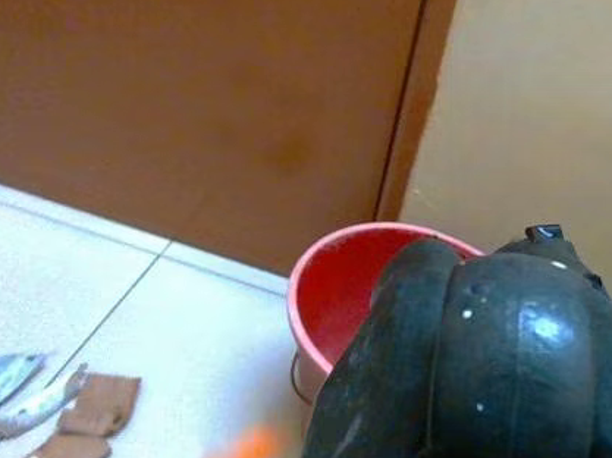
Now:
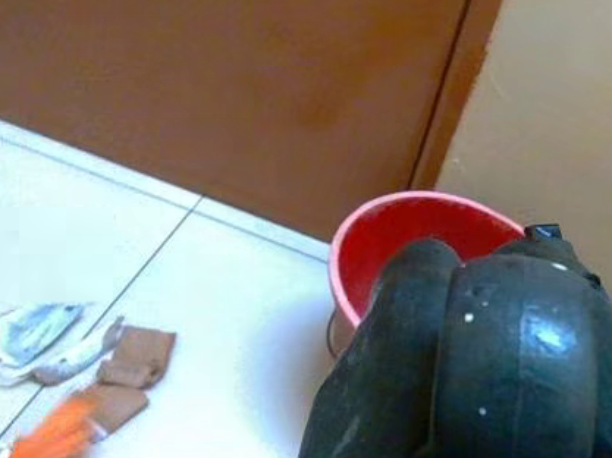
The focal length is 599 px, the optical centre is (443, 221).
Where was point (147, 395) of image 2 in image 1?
[109, 444]
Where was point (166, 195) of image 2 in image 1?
[134, 241]
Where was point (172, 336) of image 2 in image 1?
[137, 382]
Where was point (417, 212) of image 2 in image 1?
[378, 243]
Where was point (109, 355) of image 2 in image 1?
[71, 405]
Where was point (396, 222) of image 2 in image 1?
[358, 254]
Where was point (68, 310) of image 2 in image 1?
[29, 360]
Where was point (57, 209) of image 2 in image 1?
[22, 259]
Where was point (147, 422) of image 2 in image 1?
out of view
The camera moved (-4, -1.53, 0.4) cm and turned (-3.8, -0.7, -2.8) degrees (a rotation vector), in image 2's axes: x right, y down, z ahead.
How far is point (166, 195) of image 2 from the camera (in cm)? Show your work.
In image 1: (134, 241)
Lens distortion: small
With the camera's turn undone = (134, 241) rotated by (3.8, 0.7, 2.8) degrees = (143, 186)
Shift in x = 143 − 166 = -23 px
Pixels from centre = 143 − 443 = -300 px
Depth = (focal length × move right − pixels from centre × move ahead) / shift = (599 × (-4) − (-300) × 0.4) / (-23) = (-2396 − (-120)) / (-23) = -2276 / (-23) = 99.0 cm
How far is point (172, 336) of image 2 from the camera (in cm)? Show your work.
In image 1: (137, 382)
Lens distortion: small
With the camera's turn undone = (137, 382) rotated by (3.8, 0.7, 2.8) degrees = (144, 325)
Shift in x = 144 − 172 = -28 px
Pixels from centre = 144 − 443 = -299 px
Depth = (focal length × move right − pixels from centre × move ahead) / shift = (599 × (-4) − (-299) × 0.4) / (-28) = (-2396 − (-119.6)) / (-28) = -2276.4 / (-28) = 81.3 cm
